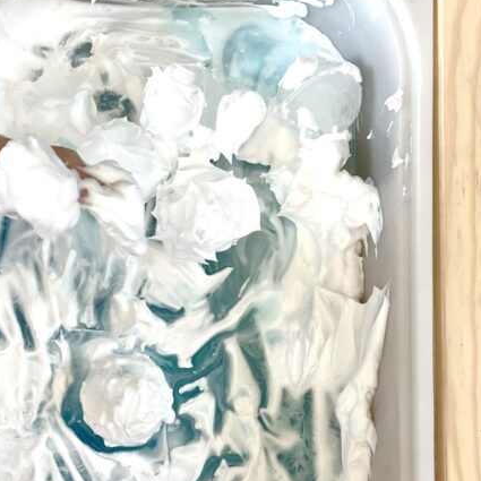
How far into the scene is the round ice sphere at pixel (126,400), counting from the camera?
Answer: The camera is 93.9 centimetres from the round ice sphere at pixel (126,400).
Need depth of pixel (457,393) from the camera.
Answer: Approximately 90.0 centimetres.
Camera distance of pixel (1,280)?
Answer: Close to 94.8 centimetres.
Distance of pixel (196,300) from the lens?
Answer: Roughly 95.6 centimetres.
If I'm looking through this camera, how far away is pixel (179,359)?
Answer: I'd estimate 95.6 centimetres.
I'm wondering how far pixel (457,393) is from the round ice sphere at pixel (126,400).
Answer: That's roughly 23.8 centimetres.
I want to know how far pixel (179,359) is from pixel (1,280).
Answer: About 14.5 centimetres apart.
